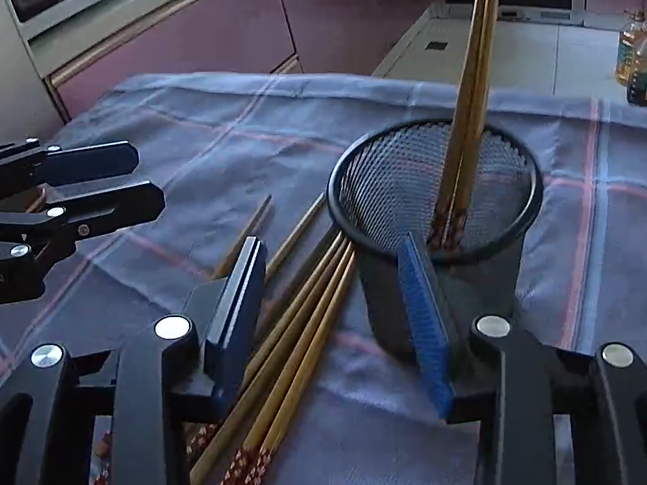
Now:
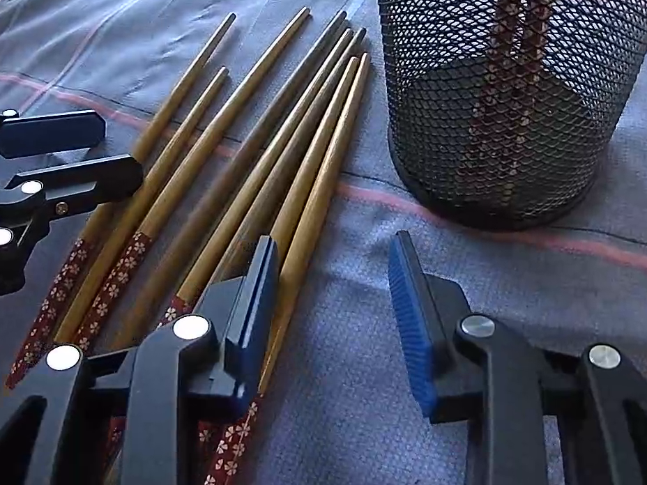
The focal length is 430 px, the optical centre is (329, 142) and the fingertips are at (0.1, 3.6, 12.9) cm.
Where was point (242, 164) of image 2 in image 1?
[272, 317]
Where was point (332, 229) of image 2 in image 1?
[325, 360]
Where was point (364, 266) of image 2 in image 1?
[343, 382]
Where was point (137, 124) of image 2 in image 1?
[199, 276]
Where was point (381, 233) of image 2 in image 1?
[357, 364]
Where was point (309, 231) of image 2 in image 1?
[311, 361]
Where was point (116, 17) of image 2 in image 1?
[177, 179]
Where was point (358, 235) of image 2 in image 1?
[341, 364]
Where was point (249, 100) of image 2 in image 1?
[279, 268]
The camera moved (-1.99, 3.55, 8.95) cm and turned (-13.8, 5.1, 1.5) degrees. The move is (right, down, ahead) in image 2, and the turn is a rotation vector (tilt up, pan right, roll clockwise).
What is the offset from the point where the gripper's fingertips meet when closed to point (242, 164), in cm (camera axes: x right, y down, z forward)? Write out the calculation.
In image 1: (272, 317)
Lens distortion: too large to triangulate
Depth ≈ 16.3 cm
Right of the camera = (x - centre x) · depth / focal length = (242 - 329) · 16.3 / 430 = -3.3 cm
Down from the camera = (y - centre y) · depth / focal length = (164 - 142) · 16.3 / 430 = 0.8 cm
Offset = (right, down, depth) - fingertips = (-3.3, 0.8, 16.3) - (0.1, 3.6, 12.9) = (-3.4, -2.8, 3.4) cm
Between the fingers? no
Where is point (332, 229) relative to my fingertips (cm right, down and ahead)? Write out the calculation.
In image 1: (325, 360)
Lens distortion: large, but it mostly cancels out here
Without the rotation = (325, 360) rotated by (13.8, -5.1, -1.5) degrees = (292, 243)
Shift in x = 292 - 332 = -40 px
Pixels from centre = 292 - 329 = -37 px
Depth = (focal length · move right - pixels from centre · move ahead) / shift = (430 · (-1.99) - (-37) · 8.95) / (-40) = (-855.7 - (-331.15)) / (-40) = -524.55 / (-40) = 13.1 cm
Right of the camera = (x - centre x) · depth / focal length = (332 - 329) · 13.1 / 430 = 0.1 cm
Down from the camera = (y - centre y) · depth / focal length = (229 - 142) · 13.1 / 430 = 2.7 cm
Offset = (right, down, depth) - fingertips = (0.1, 2.7, 13.1) - (0.1, 3.6, 12.9) = (0.0, -0.9, 0.2) cm
Between the fingers? yes
